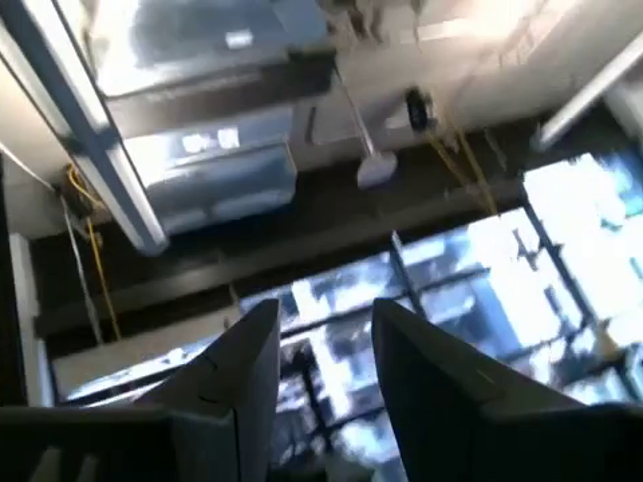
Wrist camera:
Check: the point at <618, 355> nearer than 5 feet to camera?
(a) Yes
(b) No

b

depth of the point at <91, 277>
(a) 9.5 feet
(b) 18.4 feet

a

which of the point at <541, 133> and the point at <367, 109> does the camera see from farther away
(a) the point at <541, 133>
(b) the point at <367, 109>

a

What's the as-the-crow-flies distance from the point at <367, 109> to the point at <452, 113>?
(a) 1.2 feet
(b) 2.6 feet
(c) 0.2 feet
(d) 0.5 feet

b

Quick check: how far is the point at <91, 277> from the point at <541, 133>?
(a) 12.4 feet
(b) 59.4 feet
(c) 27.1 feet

a

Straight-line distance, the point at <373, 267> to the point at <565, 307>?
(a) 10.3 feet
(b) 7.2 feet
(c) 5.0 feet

c

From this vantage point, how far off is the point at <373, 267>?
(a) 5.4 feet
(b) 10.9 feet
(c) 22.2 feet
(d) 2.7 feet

b

